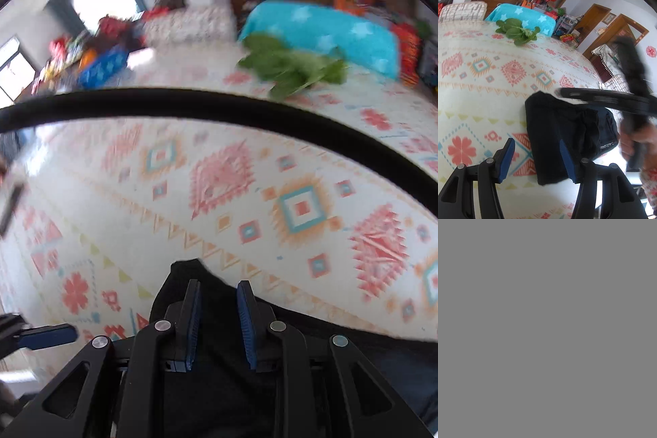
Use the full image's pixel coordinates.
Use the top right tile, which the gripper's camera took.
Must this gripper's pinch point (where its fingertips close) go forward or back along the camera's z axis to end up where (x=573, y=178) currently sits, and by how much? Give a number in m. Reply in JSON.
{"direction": "back", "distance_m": 0.063}

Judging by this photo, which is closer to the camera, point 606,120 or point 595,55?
point 606,120

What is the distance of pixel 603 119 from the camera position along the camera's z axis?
0.333m

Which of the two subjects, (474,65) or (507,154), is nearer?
(507,154)

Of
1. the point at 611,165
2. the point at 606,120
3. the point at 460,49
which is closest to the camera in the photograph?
the point at 611,165

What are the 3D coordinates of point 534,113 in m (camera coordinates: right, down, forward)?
(-0.024, 0.008, 0.193)

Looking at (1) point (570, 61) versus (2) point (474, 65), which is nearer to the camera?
(2) point (474, 65)

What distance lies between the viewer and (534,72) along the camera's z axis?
0.969 feet

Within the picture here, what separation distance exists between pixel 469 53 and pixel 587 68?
23.70 inches

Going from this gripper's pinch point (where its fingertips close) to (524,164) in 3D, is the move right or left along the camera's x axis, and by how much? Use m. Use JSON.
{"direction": "left", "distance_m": 0.027}

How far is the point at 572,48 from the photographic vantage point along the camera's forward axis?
65.4 cm

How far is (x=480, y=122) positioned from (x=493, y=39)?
1.062 ft

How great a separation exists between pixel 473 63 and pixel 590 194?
31.9 cm

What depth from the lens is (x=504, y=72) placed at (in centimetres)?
23.8

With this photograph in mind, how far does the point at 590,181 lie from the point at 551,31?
0.794 m

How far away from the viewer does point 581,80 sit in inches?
17.17

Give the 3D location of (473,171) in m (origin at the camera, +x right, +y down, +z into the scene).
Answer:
(-0.058, 0.050, 0.057)

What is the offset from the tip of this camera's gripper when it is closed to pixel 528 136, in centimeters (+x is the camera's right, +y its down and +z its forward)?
(-2.2, 1.2, 5.9)

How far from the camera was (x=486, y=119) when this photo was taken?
0.166 metres

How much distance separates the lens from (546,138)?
17.3cm

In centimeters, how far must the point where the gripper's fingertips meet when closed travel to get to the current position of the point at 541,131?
5.1

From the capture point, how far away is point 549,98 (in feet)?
0.648

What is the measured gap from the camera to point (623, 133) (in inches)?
5.24

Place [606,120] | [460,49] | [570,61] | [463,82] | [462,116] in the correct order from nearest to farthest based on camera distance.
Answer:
[462,116], [463,82], [460,49], [606,120], [570,61]

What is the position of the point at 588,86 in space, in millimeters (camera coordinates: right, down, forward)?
(195, -107, 449)

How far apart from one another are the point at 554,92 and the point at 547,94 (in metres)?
0.097

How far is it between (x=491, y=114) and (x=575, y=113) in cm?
17.1
